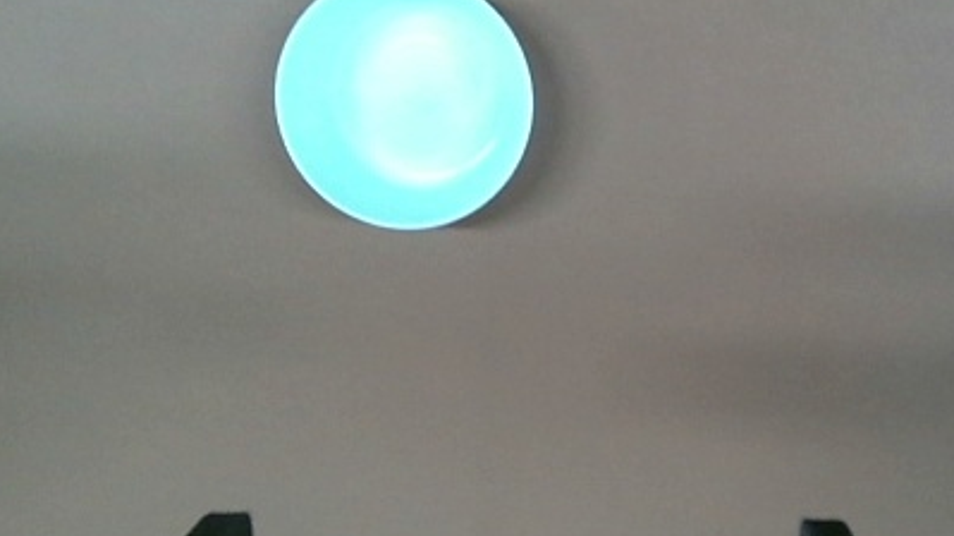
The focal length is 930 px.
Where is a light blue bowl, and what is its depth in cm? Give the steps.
Location: (402, 72)
Edges: (276, 99), (531, 99)
Size in pixels = 531 - 276 = 255 px
Actual size ≈ 12.2 cm
Depth = focal length * actual size / size in pixels = 930 * 12.2 / 255 = 44.5 cm
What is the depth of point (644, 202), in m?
0.479
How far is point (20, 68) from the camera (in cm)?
47.0
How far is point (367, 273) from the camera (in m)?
0.487
